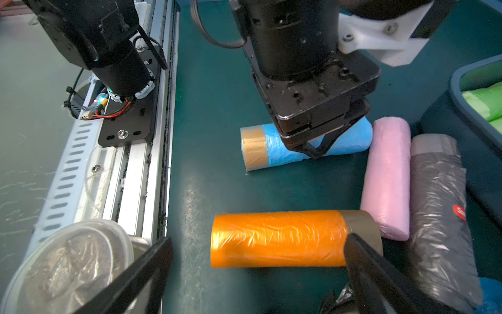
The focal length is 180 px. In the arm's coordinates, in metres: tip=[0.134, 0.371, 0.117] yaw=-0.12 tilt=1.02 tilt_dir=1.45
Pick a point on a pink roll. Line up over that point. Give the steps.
Pink roll: pixel (386, 174)
Going straight down, the gripper lands at: (255, 258)
Gap right in the image: about 0.141 m
Gap up in the image: about 0.074 m
Image right, in the arm's axes = (cos(yaw), sin(yaw)) = (cos(-0.12), sin(-0.12)) = (0.993, -0.120)
Image up, in the arm's axes = (-sin(yaw), cos(yaw)) = (0.120, 0.993)
Move = gap right * image right + gap up * image up = 0.141 * (0.993, -0.120) + 0.074 * (0.120, 0.993) = (0.149, 0.057) m
Target = tip + move = (0.134, 0.371) + (0.149, 0.057) = (0.283, 0.428) m
Length of the move = sqrt(0.149^2 + 0.057^2) = 0.160 m
Lined up to begin with (within 0.02 m)? 0.160 >= 0.02, so no
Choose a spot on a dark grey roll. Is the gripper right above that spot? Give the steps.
Dark grey roll: pixel (439, 206)
Going straight down, the gripper lands at: (255, 258)
Gap right in the image: about 0.174 m
Gap up in the image: about 0.040 m
Image right, in the arm's axes = (cos(yaw), sin(yaw)) = (cos(-0.12), sin(-0.12)) = (0.993, -0.120)
Image up, in the arm's axes = (-sin(yaw), cos(yaw)) = (0.120, 0.993)
Move = gap right * image right + gap up * image up = 0.174 * (0.993, -0.120) + 0.040 * (0.120, 0.993) = (0.178, 0.019) m
Target = tip + move = (0.134, 0.371) + (0.178, 0.019) = (0.312, 0.390) m
Length of the move = sqrt(0.178^2 + 0.019^2) = 0.179 m
Lined up (within 0.02 m)? 0.179 >= 0.02, so no
